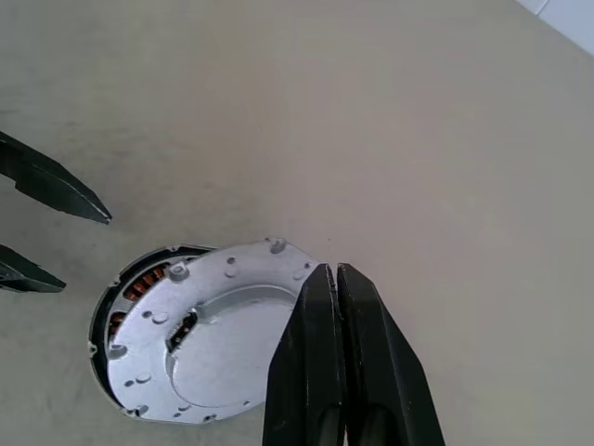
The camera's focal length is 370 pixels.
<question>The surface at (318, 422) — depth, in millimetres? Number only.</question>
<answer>56</answer>
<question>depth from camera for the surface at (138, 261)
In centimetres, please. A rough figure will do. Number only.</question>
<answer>17</answer>
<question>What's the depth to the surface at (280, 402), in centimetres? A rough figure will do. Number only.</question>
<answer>6</answer>
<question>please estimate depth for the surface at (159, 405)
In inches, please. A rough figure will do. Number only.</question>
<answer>6</answer>
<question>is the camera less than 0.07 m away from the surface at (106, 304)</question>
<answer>No</answer>
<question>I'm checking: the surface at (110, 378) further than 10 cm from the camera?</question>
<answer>Yes</answer>
